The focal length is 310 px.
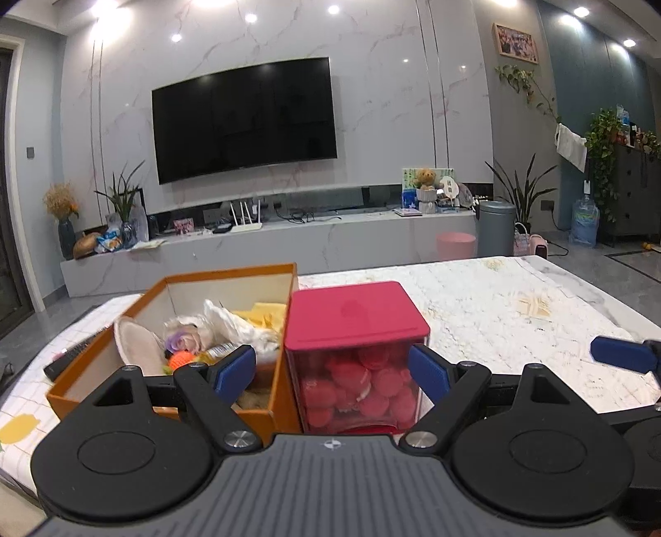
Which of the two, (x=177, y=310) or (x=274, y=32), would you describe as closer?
(x=177, y=310)

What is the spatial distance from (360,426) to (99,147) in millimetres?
2488

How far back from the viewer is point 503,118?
179.9 centimetres

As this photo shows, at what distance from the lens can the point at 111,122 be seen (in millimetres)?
1607

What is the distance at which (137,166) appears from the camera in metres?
1.75

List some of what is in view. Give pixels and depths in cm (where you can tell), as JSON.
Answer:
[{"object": "table", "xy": [495, 313], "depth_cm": 45.4}, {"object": "red lid", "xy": [358, 318], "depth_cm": 26.0}, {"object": "orange box", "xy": [264, 413], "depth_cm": 16.2}, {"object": "black remote", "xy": [70, 357]}, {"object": "orange knit ball", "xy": [180, 358]}]

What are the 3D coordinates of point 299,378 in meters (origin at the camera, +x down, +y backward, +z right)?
(0.084, -0.244, -0.026)

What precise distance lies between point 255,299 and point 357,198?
166.3 centimetres

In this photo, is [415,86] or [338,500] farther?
[415,86]

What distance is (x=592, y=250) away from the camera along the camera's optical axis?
1.89m

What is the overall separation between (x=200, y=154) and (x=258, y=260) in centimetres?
76.6

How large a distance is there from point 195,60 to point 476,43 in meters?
1.98

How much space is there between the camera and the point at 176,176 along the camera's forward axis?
67.42 inches

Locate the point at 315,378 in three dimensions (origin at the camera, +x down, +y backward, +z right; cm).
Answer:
(8.5, -24.7, -1.4)

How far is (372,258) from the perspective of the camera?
183.4cm

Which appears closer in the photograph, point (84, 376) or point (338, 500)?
point (338, 500)

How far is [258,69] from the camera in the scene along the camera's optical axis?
1.52m

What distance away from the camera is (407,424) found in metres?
0.26
